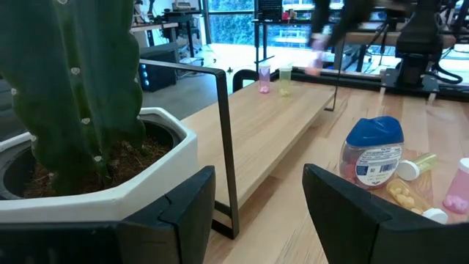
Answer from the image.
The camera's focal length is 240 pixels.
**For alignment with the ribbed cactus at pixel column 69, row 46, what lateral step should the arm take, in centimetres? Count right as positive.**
-8.9

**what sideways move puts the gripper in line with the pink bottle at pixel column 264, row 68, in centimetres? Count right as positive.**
4.9

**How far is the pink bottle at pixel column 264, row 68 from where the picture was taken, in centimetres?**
51.5

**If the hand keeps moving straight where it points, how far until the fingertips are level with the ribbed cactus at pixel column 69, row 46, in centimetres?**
2.1

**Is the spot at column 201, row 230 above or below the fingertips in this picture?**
below

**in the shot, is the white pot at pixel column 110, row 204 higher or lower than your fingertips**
lower

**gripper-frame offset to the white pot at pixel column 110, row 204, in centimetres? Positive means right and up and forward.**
(-7.3, -1.7, 0.1)

